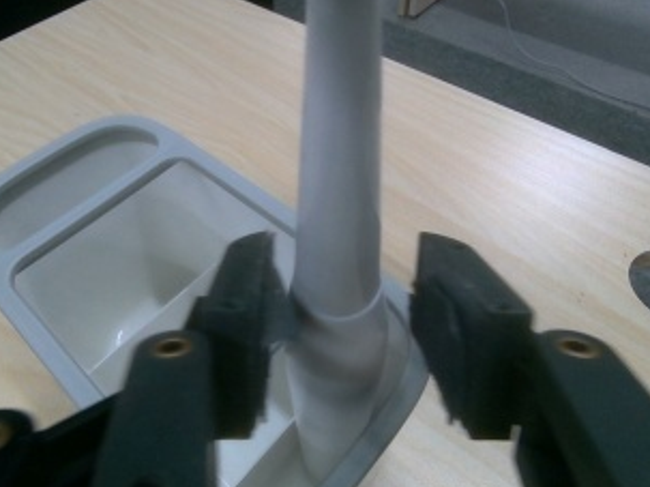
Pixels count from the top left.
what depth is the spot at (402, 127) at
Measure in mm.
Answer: Approximately 339 millimeters.
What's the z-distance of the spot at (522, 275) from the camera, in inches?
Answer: I'd estimate 10.5 inches.
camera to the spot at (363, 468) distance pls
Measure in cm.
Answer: About 8.8 centimeters.
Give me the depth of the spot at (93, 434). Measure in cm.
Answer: Around 6.4 centimeters.
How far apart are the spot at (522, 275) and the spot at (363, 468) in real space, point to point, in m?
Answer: I'd say 0.207 meters.
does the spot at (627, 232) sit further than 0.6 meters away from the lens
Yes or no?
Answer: no
